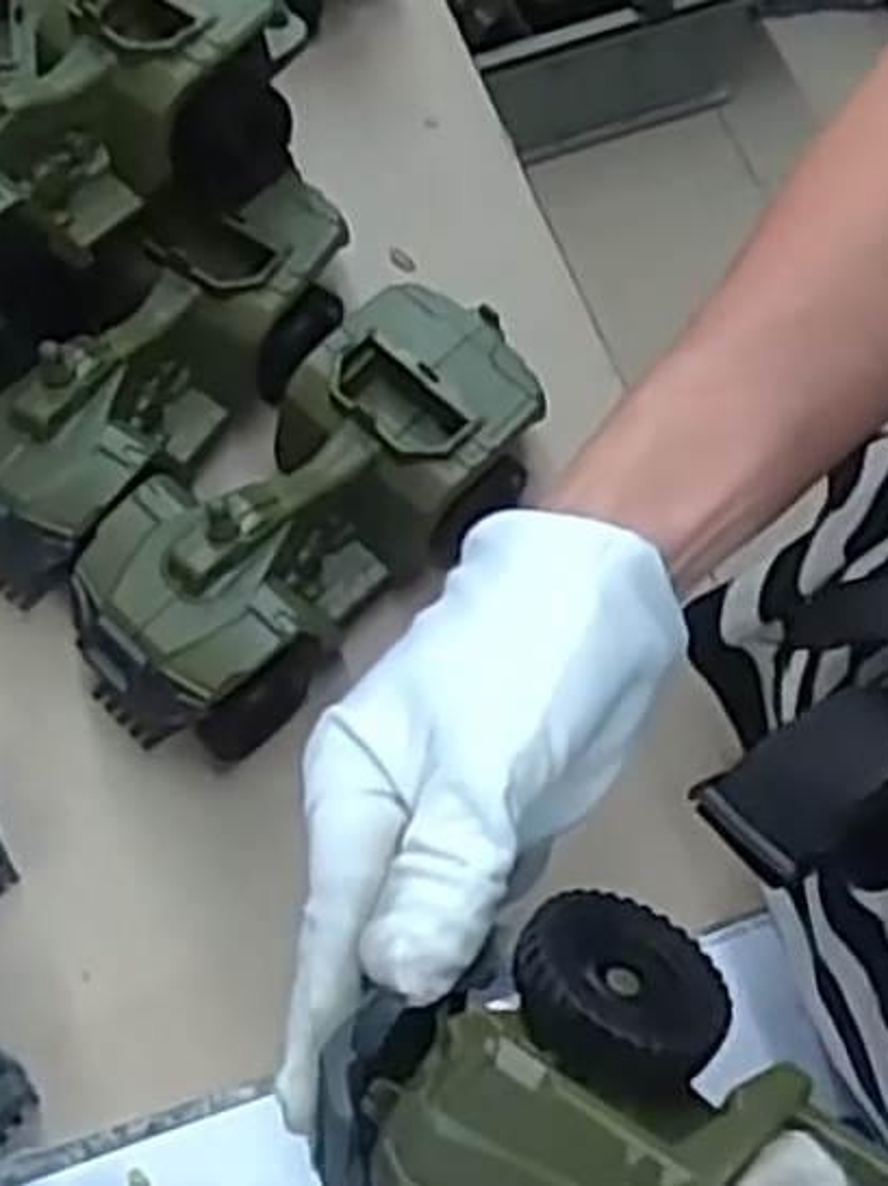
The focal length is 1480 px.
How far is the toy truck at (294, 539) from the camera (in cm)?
53.7
